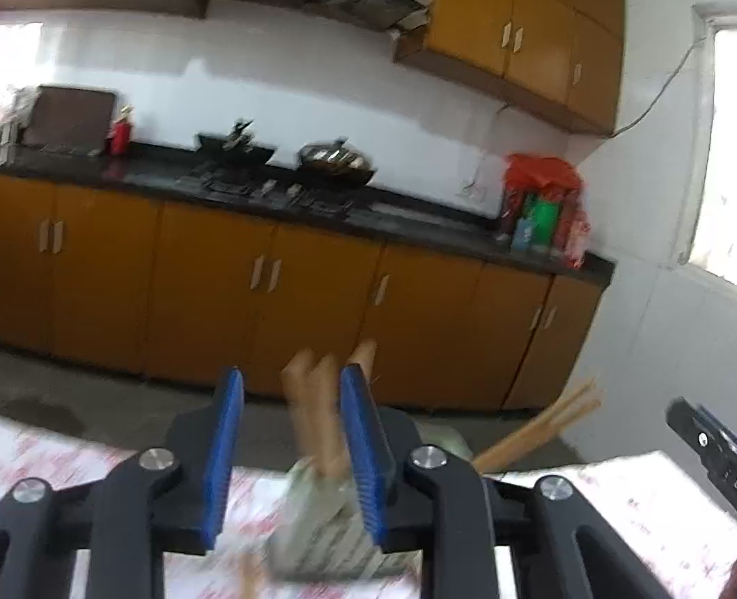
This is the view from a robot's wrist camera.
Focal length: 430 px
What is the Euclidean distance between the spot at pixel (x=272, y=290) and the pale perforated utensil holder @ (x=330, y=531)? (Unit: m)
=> 1.194 metres
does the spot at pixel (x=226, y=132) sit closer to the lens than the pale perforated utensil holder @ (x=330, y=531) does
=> nope
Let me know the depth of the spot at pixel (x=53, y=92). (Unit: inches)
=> 52.9 inches
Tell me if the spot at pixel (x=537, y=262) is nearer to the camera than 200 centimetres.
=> yep
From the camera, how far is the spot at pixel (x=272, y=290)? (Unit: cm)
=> 142.4 centimetres
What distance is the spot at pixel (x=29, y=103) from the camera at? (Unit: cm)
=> 130.3 centimetres
